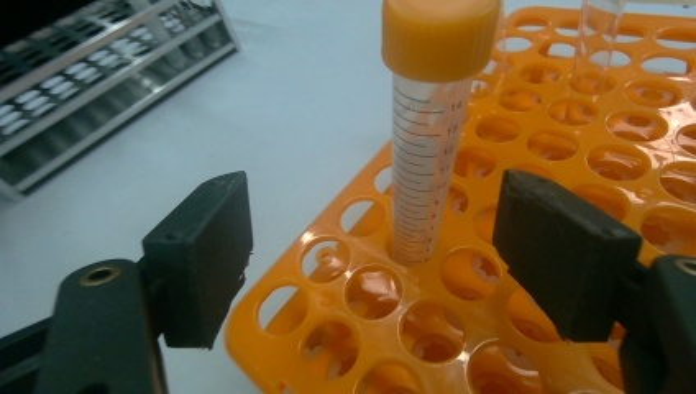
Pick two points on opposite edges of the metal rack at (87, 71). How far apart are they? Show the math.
Actual size ≈ 11.2 cm
Edge pixels: (58, 22), (125, 120)
Size in the image = √((125 − 58)² + (120 − 22)²) = 119 px
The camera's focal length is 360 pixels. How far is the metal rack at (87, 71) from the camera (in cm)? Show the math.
Distance = focal length × actual size ÷ size in the image = 360 × 11.2 ÷ 119 = 33.9 cm
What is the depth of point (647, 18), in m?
0.18
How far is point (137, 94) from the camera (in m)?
0.33
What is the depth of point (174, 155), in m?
0.28
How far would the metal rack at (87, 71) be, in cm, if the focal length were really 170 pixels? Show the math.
Distance = focal length × actual size ÷ size in the image = 170 × 11.2 ÷ 119 = 16.0 cm
